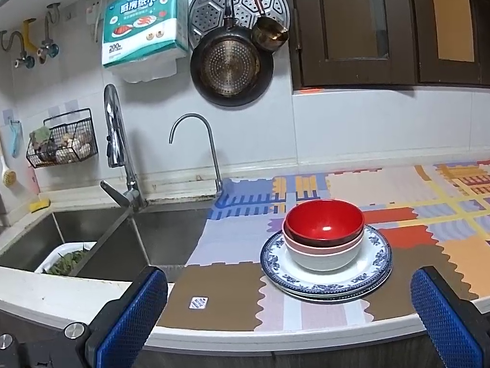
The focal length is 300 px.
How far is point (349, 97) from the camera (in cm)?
77.9
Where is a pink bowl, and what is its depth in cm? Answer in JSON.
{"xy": [291, 242], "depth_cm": 41.4}
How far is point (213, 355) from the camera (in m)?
0.366
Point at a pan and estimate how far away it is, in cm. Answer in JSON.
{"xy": [232, 72], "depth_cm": 70.6}
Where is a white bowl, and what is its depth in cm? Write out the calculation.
Position in the image: (309, 261)
Endpoints: (292, 259), (359, 251)
Size in pixels = sqrt((359 - 292)^2 + (259 - 251)^2) = 67 px
Real size ≈ 9.8 cm
Distance from the camera = focal length * real size / size in pixels = 300 * 9.8 / 67 = 43.9 cm
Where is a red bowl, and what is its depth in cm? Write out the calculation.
Position in the image: (315, 222)
Endpoints: (284, 223), (364, 223)
Size in pixels = 364 - 284 = 80 px
Real size ≈ 12.0 cm
Distance from the camera = focal length * real size / size in pixels = 300 * 12.0 / 80 = 45.0 cm
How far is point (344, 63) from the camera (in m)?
0.764
